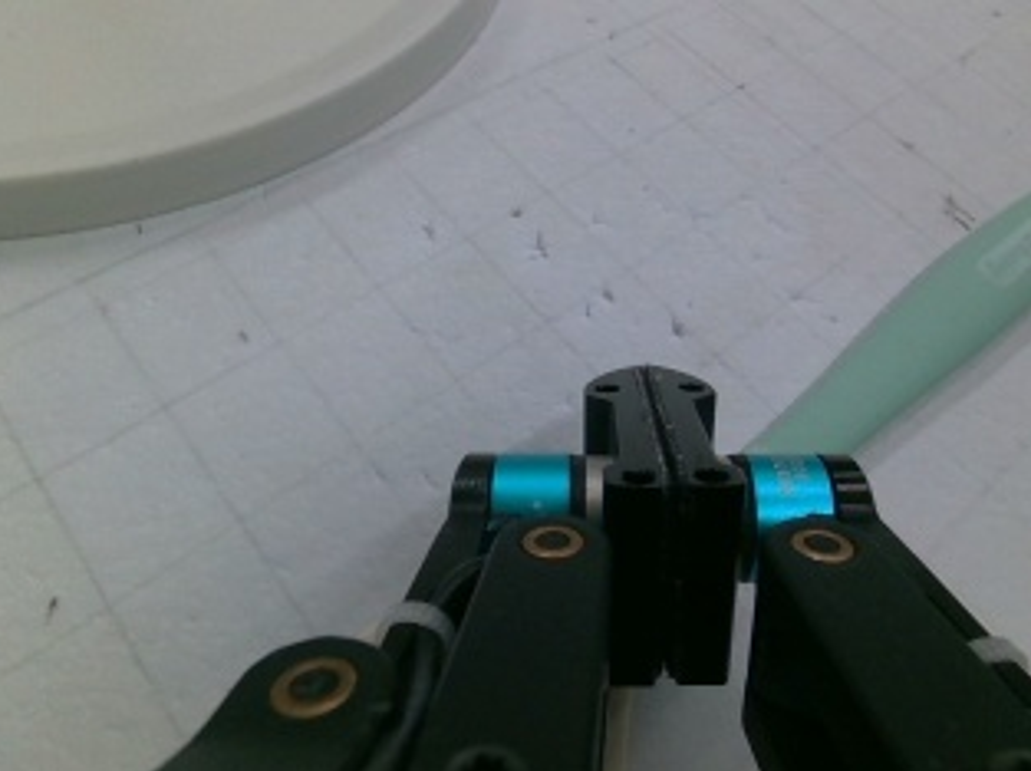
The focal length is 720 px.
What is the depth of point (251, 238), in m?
0.13
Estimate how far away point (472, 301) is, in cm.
12.9
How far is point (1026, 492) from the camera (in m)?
0.12
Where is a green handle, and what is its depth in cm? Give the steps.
Location: (983, 285)
Opposite edges: (900, 294), (959, 365)
Apparent size = √((959 - 900)² + (365 - 294)²) = 92 px
Real size ≈ 1.8 cm
Depth = focal length · real size / apparent size = 720 · 1.8 / 92 = 14.1 cm
